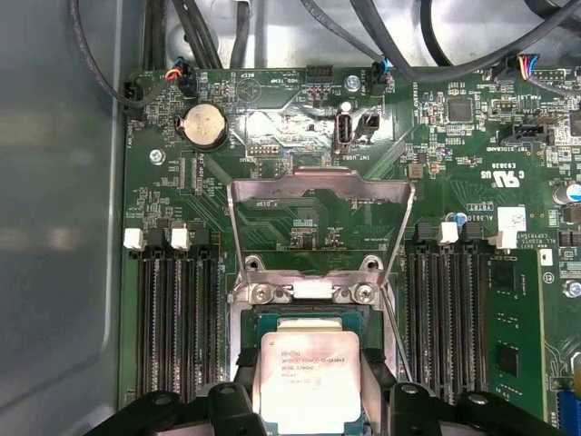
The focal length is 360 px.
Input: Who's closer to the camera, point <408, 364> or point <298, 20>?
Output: point <408, 364>
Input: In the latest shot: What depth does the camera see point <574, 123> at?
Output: 0.171 m
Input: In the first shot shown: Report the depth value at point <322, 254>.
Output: 0.169 m
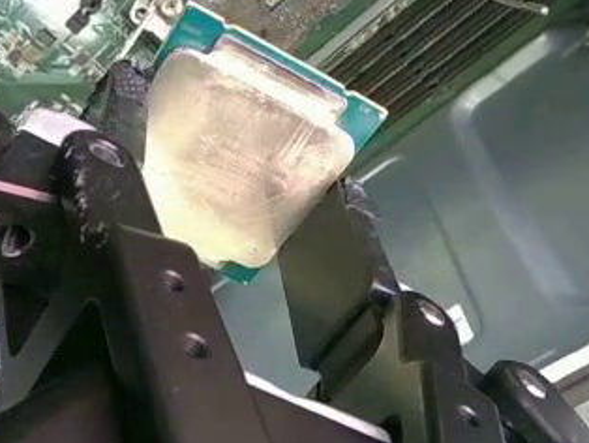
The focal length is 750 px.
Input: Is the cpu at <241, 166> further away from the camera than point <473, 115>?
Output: no
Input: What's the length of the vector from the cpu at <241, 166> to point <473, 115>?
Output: 0.196 m
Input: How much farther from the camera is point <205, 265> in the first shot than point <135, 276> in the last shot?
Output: 0.084 m
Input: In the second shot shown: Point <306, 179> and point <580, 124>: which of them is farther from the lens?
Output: point <580, 124>
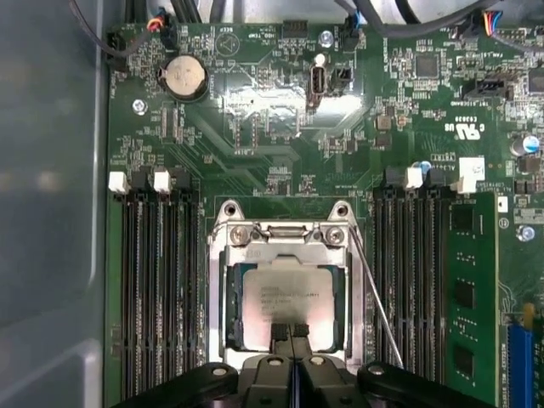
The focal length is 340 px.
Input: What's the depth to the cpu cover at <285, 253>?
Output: 0.161 m
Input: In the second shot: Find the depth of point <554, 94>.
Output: 0.298 m
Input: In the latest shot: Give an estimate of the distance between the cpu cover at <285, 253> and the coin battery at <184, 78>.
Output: 0.098 m
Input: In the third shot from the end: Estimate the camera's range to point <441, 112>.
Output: 0.173 m
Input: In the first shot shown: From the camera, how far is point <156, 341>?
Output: 0.166 m
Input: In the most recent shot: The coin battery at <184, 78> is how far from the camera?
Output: 0.165 m
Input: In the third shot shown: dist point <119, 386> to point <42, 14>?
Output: 0.166 m
